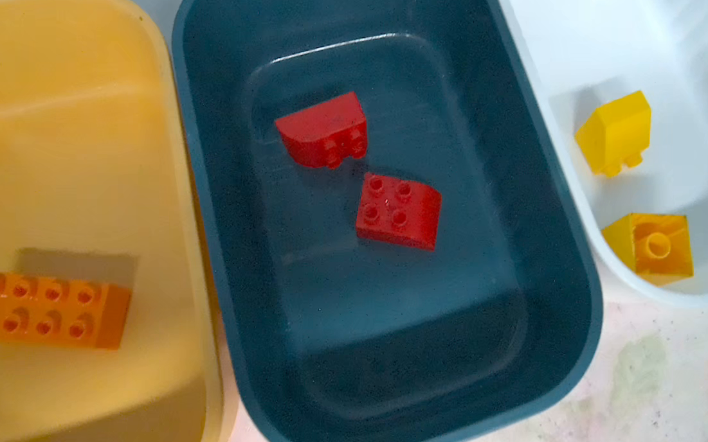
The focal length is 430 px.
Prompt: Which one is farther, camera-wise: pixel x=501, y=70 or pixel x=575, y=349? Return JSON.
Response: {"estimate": "pixel x=501, y=70"}

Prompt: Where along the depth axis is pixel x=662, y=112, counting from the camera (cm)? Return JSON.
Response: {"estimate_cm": 26.9}

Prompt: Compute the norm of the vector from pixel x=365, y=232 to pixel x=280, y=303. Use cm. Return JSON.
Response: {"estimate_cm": 6.0}

